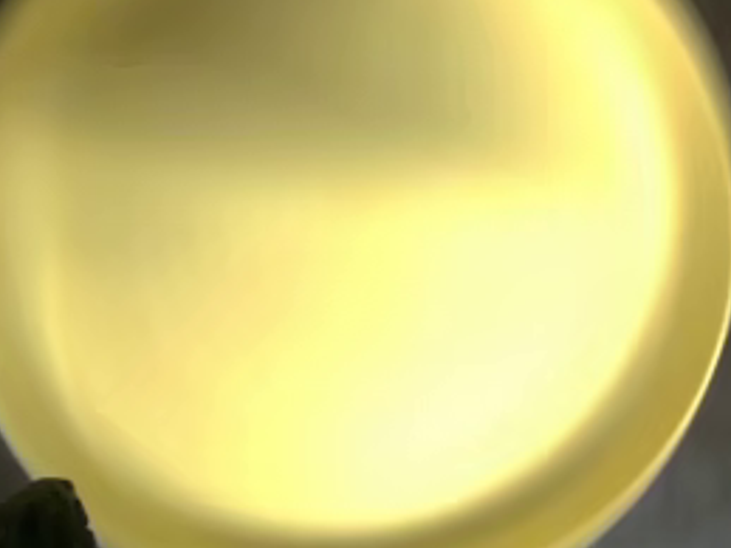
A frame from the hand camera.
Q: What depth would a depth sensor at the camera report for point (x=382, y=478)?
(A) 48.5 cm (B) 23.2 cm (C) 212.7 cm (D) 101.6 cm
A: (B)
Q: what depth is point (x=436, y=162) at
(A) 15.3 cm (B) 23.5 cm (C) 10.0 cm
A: (B)
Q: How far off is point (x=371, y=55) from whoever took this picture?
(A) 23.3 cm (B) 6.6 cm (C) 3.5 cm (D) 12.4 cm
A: (A)
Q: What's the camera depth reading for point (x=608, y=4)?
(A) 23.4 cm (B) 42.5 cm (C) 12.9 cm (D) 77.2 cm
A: (A)
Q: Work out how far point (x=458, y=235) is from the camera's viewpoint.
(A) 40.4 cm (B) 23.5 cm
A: (B)
